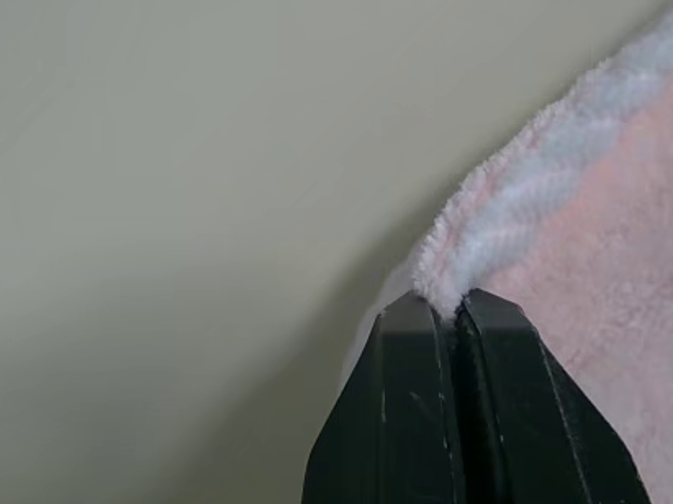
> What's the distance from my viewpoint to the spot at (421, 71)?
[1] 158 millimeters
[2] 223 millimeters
[1] 158 millimeters
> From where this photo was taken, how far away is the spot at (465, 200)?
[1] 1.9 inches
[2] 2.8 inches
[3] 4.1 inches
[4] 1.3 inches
[3] 4.1 inches
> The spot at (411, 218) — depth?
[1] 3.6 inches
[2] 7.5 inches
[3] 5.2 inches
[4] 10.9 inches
[3] 5.2 inches
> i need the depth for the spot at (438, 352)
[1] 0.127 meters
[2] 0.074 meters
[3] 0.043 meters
[2] 0.074 meters
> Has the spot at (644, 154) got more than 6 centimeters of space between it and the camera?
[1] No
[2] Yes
[2] Yes
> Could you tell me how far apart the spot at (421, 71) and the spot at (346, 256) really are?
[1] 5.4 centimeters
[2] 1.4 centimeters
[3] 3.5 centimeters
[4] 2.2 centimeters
[1] 5.4 centimeters
